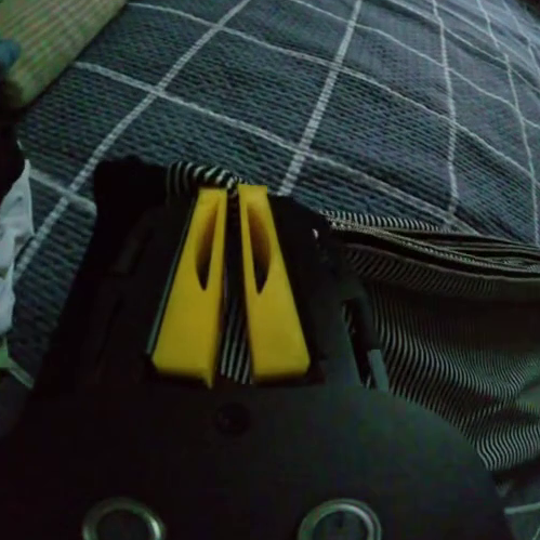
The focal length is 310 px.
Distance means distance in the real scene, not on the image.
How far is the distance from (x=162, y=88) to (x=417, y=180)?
1.330 ft

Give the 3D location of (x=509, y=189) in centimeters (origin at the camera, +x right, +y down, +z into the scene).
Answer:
(44.8, -11.4, 46.2)

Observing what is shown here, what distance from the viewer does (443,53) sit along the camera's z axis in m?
0.544

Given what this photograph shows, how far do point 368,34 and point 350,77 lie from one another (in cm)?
18.7

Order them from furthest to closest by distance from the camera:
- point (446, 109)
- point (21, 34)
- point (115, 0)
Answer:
point (446, 109) → point (115, 0) → point (21, 34)

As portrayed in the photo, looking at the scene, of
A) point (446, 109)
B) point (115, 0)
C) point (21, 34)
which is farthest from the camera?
point (446, 109)

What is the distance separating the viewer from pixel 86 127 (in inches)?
13.24

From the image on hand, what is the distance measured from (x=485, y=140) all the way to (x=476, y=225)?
209 mm

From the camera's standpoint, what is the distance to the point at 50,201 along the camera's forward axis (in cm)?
30.5

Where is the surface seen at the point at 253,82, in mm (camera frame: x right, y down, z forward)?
(-20, -285, 410)

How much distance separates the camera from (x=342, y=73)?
17.74 inches

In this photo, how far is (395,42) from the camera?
0.513 m

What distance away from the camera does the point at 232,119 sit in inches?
15.17

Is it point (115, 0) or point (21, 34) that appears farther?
point (115, 0)

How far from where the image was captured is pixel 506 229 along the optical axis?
0.437 meters

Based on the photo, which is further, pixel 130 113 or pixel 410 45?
pixel 410 45

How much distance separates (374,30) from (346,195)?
45.7 cm

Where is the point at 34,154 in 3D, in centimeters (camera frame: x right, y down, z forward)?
(-31.7, -13.7, 31.0)

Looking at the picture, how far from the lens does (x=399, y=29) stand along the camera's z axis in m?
0.538

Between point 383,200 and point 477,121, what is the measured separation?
34.3 centimetres

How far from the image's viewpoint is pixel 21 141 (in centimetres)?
30.9

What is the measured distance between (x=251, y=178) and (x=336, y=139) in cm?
14.6
